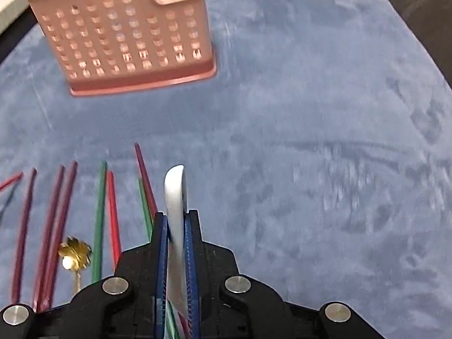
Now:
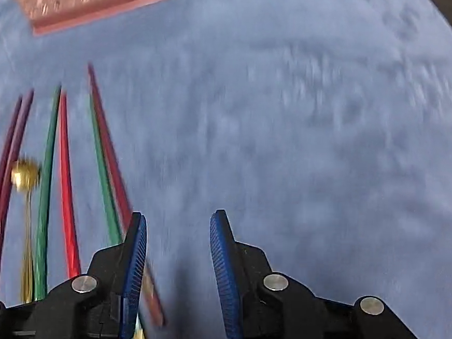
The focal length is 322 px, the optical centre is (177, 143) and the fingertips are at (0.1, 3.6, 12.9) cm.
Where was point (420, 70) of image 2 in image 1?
[441, 173]
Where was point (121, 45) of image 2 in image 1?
[168, 126]
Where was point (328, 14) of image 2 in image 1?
[365, 112]
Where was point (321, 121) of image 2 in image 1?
[355, 225]
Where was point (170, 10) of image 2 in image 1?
[215, 92]
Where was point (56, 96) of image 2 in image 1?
[102, 173]
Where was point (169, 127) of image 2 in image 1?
[219, 225]
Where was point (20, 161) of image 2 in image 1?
[68, 240]
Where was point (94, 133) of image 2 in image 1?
[145, 219]
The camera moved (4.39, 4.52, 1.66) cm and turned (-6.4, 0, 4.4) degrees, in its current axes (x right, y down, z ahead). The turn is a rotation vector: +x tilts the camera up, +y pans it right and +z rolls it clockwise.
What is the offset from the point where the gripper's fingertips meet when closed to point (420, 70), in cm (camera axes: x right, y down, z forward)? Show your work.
Match in image 1: (441, 173)
Lens distortion: too large to triangulate
Estimated depth: about 20.9 cm
Right of the camera: about 20.5 cm
Down from the camera: about -6.2 cm
From the fingertips = (right, down, depth) - fingertips = (20.5, -6.2, 20.9) - (0.1, 3.6, 12.9) = (20.4, -9.8, 8.0) cm
Between the fingers? no
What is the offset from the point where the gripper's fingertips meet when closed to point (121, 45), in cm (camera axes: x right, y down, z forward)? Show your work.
Match in image 1: (168, 126)
Lens distortion: too large to triangulate
Estimated depth: about 30.9 cm
Right of the camera: about -5.6 cm
Down from the camera: about -9.9 cm
From the fingertips = (right, down, depth) - fingertips = (-5.6, -9.9, 30.9) - (0.1, 3.6, 12.9) = (-5.7, -13.5, 18.0) cm
Between the fingers? no
